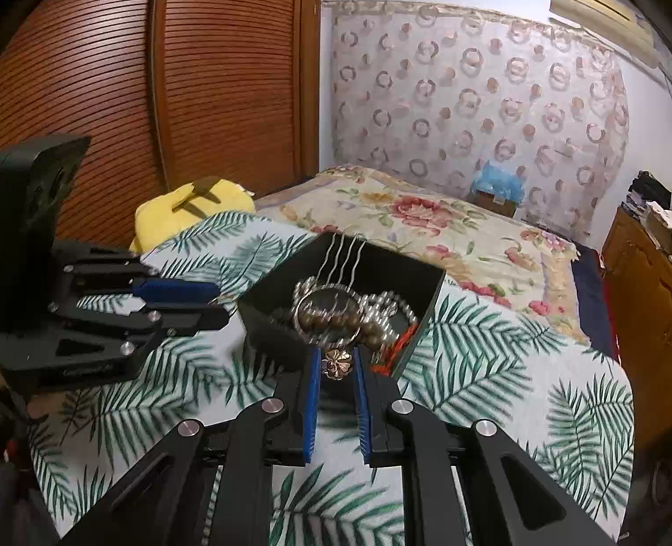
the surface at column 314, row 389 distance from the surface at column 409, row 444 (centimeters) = 3.9
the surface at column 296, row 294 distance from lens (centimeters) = 24.9
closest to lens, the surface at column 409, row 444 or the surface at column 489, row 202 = surface at column 409, row 444
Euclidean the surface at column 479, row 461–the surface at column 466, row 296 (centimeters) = 24.9
